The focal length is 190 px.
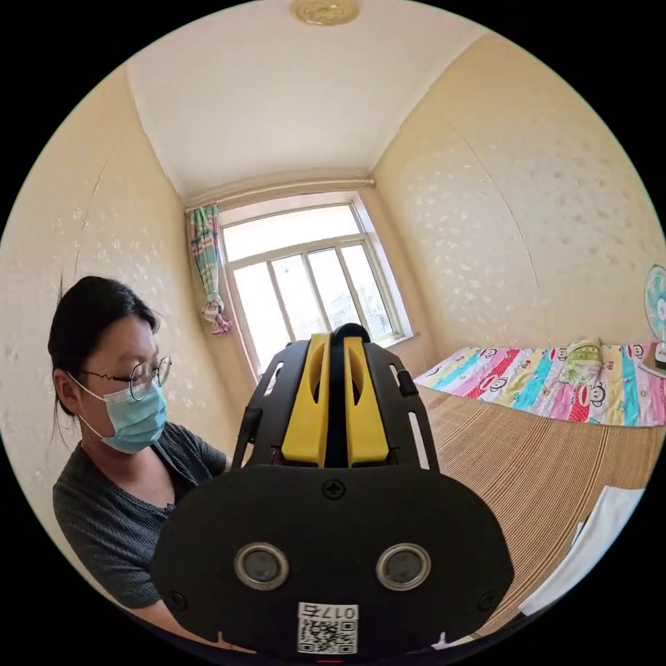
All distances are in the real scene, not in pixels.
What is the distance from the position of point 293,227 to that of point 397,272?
140.6cm

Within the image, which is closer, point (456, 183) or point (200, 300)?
point (456, 183)

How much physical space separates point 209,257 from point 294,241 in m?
1.003

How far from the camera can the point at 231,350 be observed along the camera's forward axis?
1726 mm

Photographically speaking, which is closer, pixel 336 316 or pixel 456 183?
pixel 456 183

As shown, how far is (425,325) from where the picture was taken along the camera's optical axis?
86.00 inches

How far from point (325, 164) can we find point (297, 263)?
133.8cm

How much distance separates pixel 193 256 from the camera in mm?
1627

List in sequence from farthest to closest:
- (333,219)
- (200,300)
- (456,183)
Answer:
(333,219) → (200,300) → (456,183)

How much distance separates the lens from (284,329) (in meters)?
2.008

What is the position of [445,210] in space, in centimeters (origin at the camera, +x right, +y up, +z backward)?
(104.6, 120.6, -139.4)

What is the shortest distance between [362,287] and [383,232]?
0.755 metres

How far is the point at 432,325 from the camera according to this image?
2.156 m

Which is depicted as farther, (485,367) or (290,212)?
(290,212)

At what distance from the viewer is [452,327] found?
1.863 metres

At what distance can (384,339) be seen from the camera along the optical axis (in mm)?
2247

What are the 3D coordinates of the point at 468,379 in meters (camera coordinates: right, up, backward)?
(0.979, -0.284, -1.192)

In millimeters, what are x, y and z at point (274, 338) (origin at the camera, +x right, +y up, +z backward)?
(-626, 12, -1984)

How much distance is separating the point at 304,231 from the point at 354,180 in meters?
0.993

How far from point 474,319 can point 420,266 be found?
865 millimetres

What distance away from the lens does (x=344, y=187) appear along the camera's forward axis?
2.021 meters

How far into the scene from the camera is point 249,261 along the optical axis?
1.979 meters

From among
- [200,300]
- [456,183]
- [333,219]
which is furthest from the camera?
[333,219]
